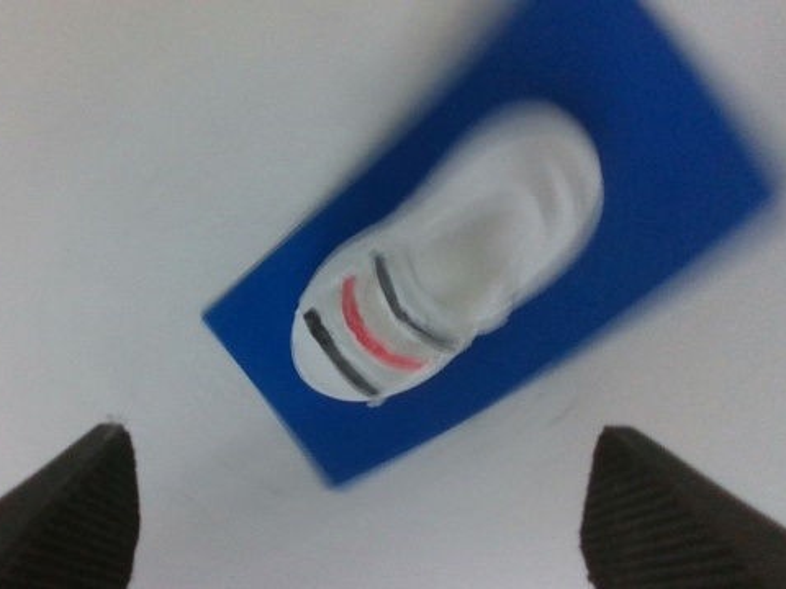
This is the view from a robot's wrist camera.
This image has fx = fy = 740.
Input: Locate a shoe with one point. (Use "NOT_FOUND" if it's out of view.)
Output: column 449, row 269
